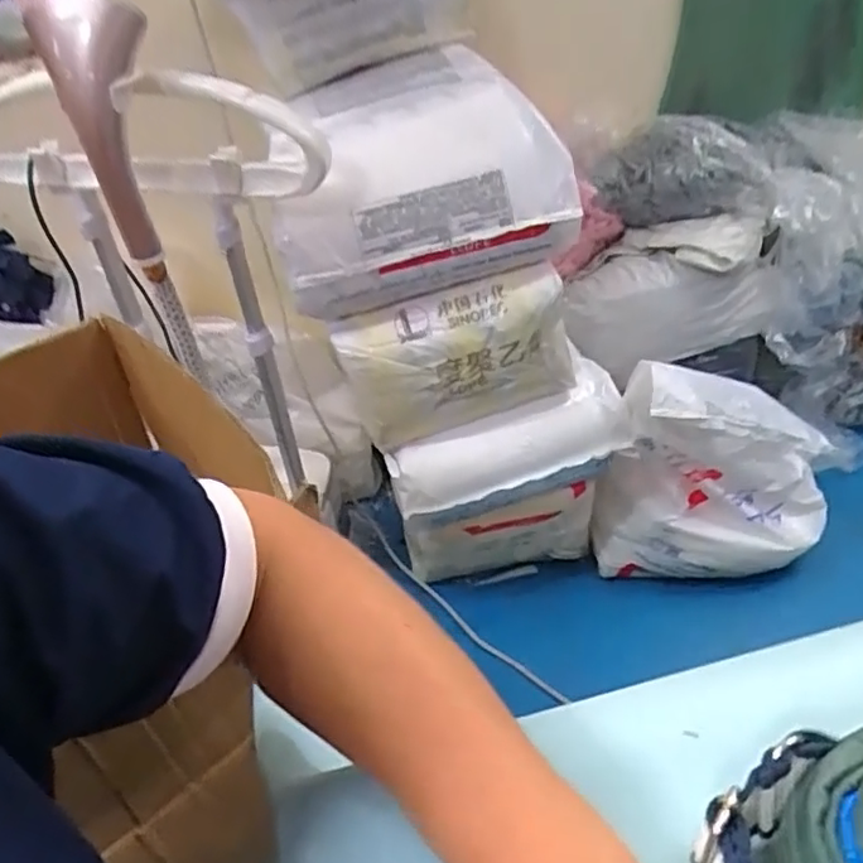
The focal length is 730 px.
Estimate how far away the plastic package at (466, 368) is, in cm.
102.5
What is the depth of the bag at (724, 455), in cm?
122.2
